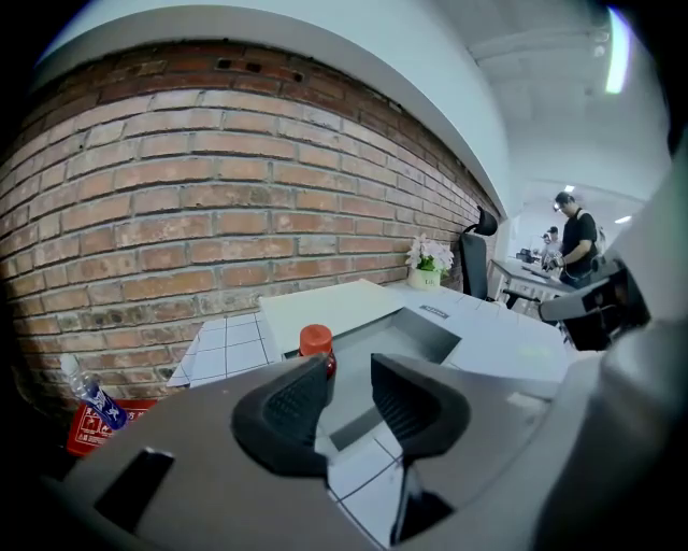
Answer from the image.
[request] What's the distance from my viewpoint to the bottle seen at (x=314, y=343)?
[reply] 0.134 m
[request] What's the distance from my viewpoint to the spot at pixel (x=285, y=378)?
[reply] 0.067 m
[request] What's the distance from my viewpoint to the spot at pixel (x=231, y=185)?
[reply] 0.277 m
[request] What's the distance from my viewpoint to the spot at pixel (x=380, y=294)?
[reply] 0.329 m
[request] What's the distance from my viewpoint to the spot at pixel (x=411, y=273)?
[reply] 0.614 m
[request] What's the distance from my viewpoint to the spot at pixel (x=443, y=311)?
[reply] 0.423 m
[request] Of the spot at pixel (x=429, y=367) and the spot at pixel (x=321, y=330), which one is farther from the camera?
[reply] the spot at pixel (x=321, y=330)
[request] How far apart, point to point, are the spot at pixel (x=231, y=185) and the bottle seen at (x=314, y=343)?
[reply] 0.358 m
